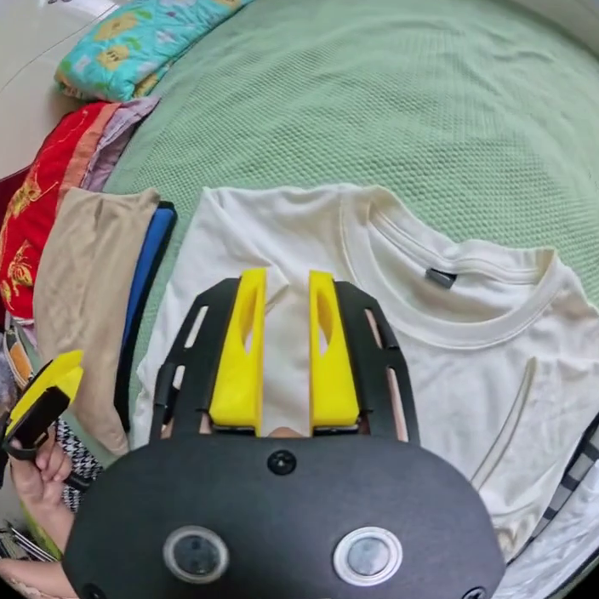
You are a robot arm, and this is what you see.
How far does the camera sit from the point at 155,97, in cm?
30.3
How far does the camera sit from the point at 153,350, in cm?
21.2
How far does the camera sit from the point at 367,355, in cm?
7.8
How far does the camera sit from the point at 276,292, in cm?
19.5
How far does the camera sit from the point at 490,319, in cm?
15.1
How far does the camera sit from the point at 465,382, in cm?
15.3
